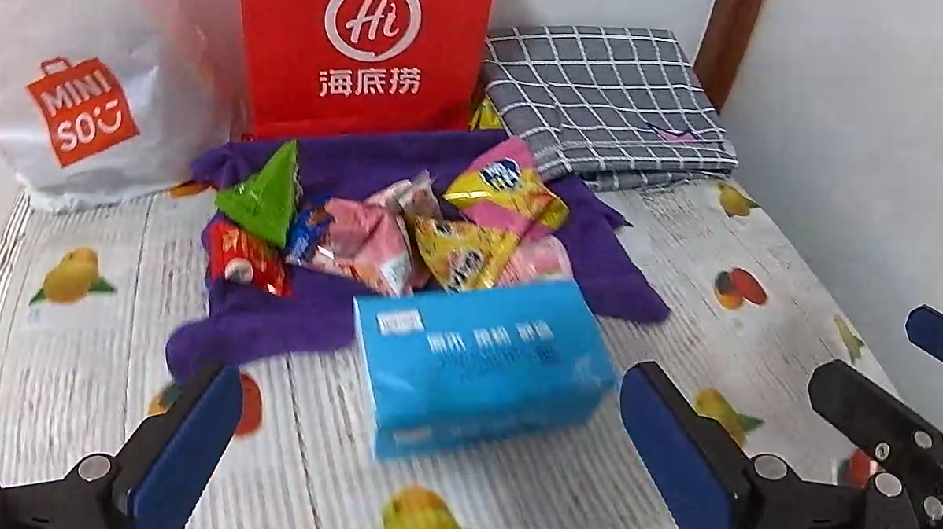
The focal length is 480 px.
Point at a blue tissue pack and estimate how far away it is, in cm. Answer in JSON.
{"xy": [464, 367], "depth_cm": 27.1}
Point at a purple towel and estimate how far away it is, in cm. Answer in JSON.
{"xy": [249, 325], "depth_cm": 29.8}
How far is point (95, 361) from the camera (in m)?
0.29
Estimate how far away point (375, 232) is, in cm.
33.7
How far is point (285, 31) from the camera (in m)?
0.38
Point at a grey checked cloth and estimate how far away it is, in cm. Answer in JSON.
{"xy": [612, 104], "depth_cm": 54.3}
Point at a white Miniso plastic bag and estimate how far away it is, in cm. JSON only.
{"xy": [75, 52], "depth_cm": 28.3}
